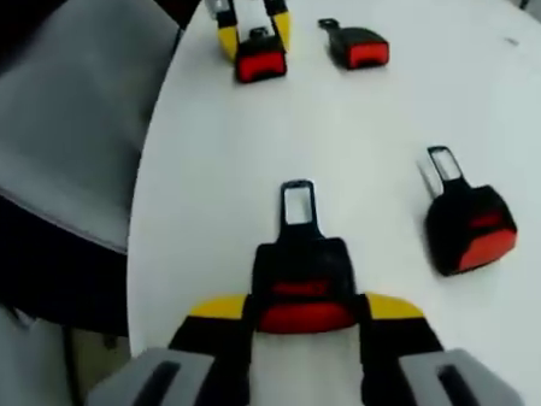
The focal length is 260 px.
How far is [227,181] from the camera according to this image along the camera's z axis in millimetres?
181

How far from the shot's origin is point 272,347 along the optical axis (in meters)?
0.12

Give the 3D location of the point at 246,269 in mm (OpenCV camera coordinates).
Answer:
(-15, 39, 147)

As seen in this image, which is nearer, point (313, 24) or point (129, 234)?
point (129, 234)

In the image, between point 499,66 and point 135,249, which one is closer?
point 135,249

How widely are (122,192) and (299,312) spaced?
0.673 feet

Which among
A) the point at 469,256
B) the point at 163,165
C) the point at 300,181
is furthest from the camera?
the point at 163,165

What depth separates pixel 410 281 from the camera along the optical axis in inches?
4.86

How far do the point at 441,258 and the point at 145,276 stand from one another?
186 millimetres

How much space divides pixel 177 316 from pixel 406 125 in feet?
0.71

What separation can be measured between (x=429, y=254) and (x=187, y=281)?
0.487ft

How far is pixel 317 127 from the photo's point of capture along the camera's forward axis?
0.631 feet

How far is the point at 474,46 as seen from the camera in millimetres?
235

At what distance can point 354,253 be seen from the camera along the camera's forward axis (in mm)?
139

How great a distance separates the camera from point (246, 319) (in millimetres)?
93

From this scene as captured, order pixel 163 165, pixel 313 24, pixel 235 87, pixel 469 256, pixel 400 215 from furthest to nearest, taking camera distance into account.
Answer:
pixel 313 24
pixel 235 87
pixel 163 165
pixel 400 215
pixel 469 256

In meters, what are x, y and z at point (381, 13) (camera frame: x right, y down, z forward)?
(0.178, -0.316, 0.308)

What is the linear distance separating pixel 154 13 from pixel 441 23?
20.64 inches

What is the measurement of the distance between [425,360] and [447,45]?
382 mm

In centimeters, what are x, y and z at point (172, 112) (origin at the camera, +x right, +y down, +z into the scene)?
(-10.4, -9.2, 24.0)

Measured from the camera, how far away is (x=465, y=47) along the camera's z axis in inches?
9.18

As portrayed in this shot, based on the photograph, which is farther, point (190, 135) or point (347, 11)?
point (347, 11)

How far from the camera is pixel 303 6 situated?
35.6cm
